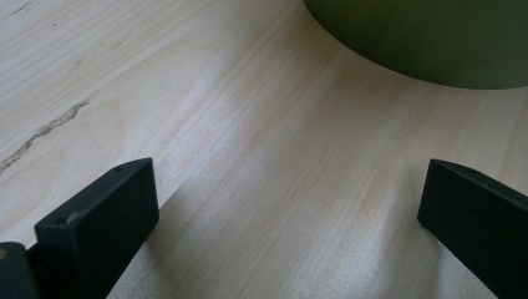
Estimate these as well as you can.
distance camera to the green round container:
10cm.
